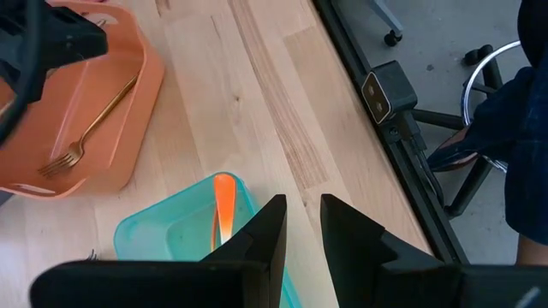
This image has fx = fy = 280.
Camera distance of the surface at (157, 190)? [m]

approximately 0.317m

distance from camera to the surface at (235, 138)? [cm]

approximately 31.5cm

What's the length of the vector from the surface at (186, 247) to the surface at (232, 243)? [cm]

approximately 25.9cm

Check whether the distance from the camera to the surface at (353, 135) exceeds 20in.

no

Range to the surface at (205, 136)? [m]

approximately 0.322m

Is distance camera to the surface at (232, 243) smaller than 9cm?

yes

